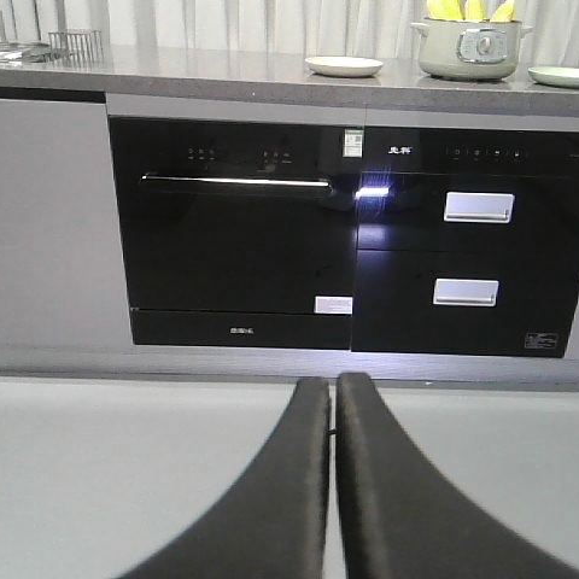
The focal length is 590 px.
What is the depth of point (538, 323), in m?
1.59
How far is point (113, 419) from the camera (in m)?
1.47
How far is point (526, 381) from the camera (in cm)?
166.8
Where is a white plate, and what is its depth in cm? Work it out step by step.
Location: (349, 66)
Opposite edges: (309, 66), (381, 66)
Span in pixels = 381 - 309 = 72 px
True span ≈ 17.2 cm
Depth = focal length · true span / span in pixels = 590 · 17.2 / 72 = 140.9 cm
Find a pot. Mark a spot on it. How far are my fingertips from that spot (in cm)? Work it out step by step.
Where the fingertips would meet: at (332, 411), depth ≈ 12.0 cm
Pot: at (458, 48), depth ≈ 137.9 cm
Ahead = object depth - fingertip depth = 137.9 - 12.0 = 125.9 cm
Right of the fingertips ≈ 29.3 cm
Down from the fingertips ≈ -52.1 cm
Total distance = √(ahead² + right² + down²) = √(125.9² + 29.3² + (-52.1)²) = 139.4 cm
